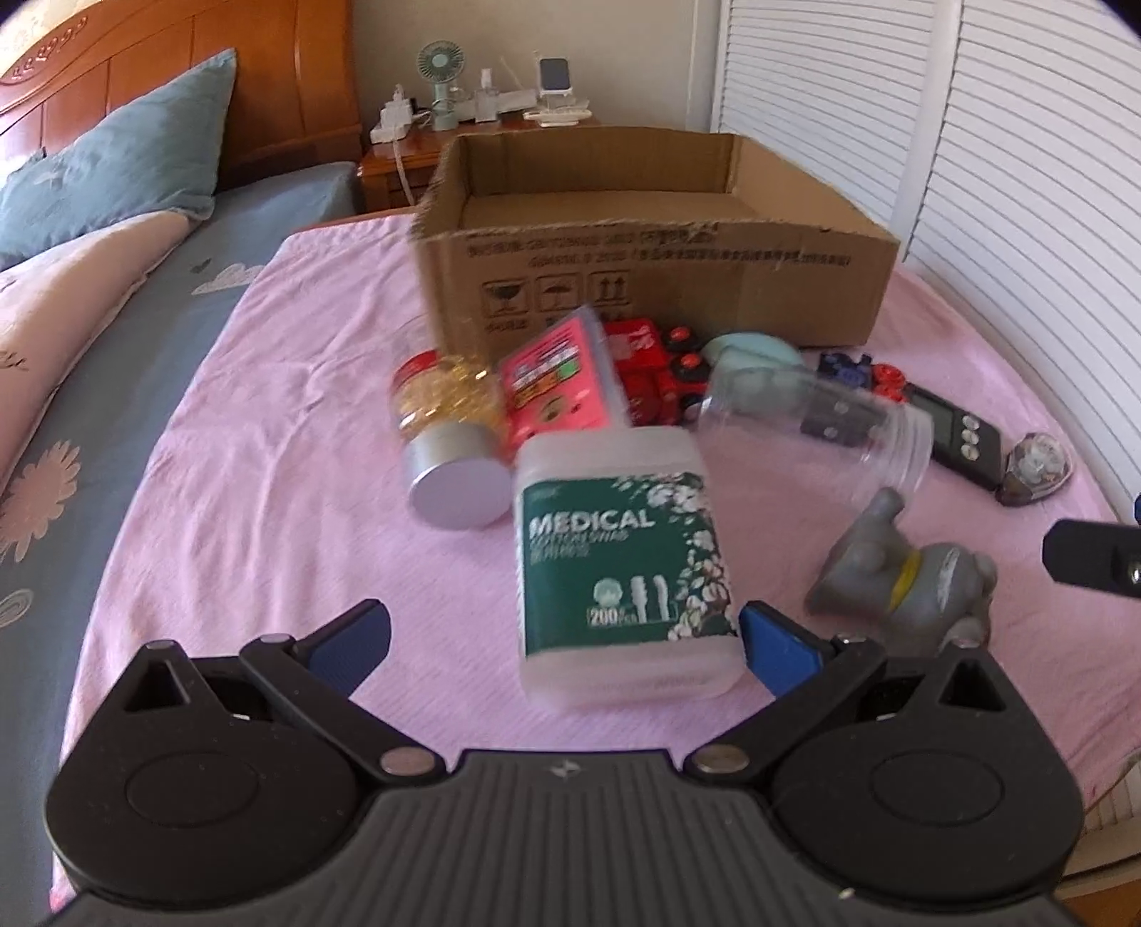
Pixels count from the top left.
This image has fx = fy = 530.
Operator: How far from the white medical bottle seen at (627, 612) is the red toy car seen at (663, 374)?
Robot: 12.5 centimetres
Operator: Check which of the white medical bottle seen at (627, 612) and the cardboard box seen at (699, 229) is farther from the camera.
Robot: the cardboard box
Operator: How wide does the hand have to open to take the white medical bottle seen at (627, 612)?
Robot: 5.7 centimetres
